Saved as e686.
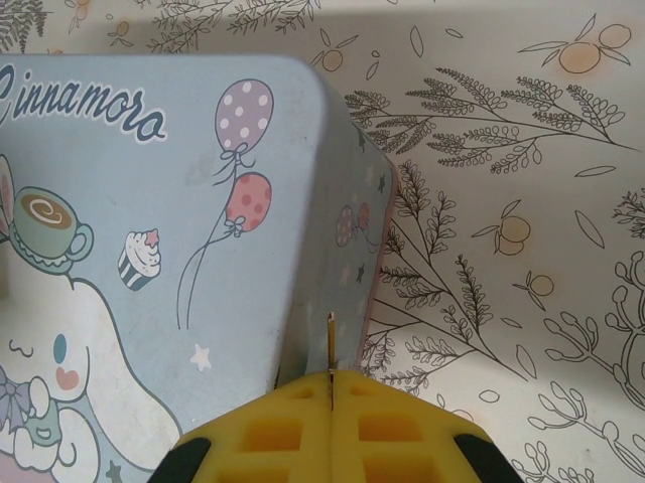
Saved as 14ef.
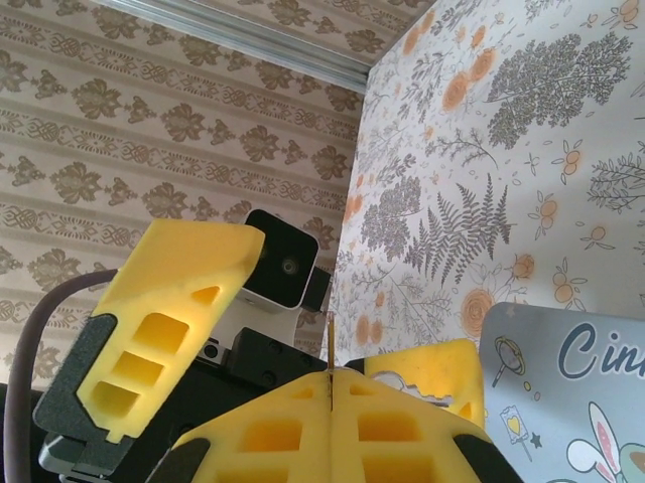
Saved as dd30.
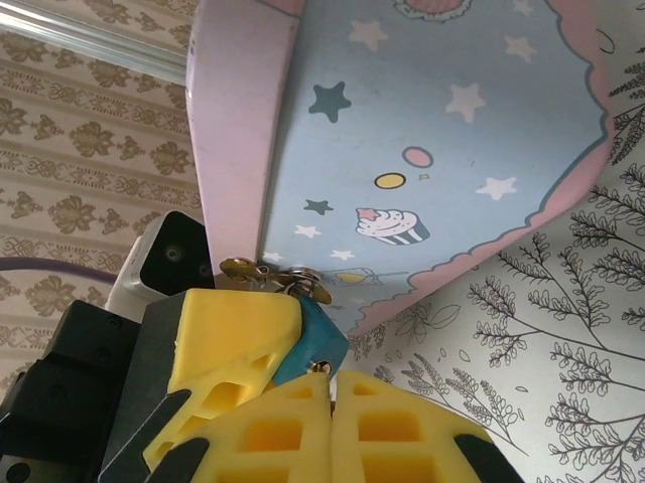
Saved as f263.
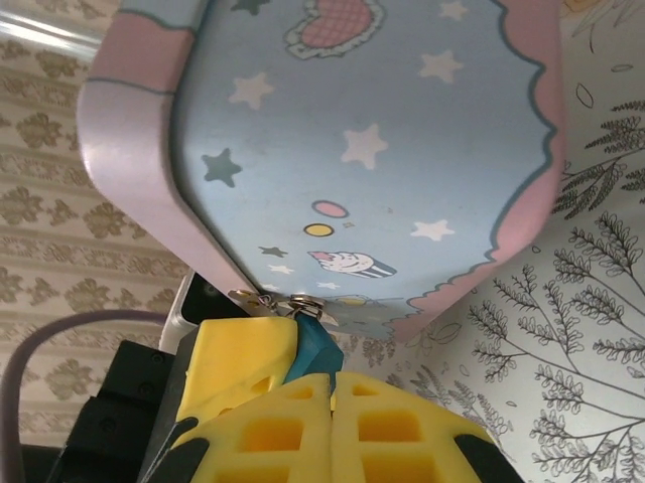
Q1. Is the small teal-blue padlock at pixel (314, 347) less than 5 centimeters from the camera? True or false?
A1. False.

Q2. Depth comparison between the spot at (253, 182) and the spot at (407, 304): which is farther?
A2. The spot at (407, 304).

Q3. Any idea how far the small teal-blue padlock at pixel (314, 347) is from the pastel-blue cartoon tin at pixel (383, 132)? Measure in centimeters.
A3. Approx. 7.0 centimeters.

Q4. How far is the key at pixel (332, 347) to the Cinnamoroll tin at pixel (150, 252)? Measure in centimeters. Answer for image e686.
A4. Approx. 5.4 centimeters.

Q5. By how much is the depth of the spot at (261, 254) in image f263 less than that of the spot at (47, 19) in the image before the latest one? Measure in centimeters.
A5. 58.2 centimeters.

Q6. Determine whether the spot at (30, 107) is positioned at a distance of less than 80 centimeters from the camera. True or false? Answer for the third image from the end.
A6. True.

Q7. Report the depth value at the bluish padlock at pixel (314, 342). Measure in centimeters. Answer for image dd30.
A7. Approx. 10.9 centimeters.

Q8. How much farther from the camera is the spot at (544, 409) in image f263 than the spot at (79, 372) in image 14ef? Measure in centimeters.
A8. 4.5 centimeters.

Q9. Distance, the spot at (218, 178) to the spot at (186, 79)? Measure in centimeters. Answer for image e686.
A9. Approx. 2.7 centimeters.

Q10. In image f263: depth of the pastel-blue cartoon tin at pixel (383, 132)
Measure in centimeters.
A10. Approx. 5.9 centimeters.

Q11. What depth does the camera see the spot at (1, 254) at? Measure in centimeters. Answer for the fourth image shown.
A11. Approx. 65.9 centimeters.

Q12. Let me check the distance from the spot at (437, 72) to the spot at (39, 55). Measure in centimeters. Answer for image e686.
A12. Approx. 13.2 centimeters.

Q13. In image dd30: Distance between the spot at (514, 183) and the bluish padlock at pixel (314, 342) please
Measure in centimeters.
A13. Approx. 6.4 centimeters.

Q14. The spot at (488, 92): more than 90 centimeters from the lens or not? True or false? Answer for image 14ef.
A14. False.

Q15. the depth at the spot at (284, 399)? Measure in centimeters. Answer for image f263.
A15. Approx. 7.7 centimeters.

